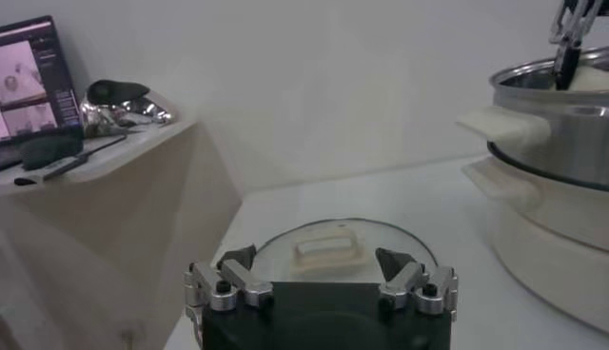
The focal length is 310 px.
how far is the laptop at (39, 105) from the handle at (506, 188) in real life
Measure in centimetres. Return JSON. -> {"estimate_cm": 89.9}
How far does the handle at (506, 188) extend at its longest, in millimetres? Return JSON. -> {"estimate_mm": 81}
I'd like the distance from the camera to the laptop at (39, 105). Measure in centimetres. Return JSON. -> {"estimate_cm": 69.4}
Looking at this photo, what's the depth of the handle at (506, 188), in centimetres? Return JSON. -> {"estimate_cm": 29.3}
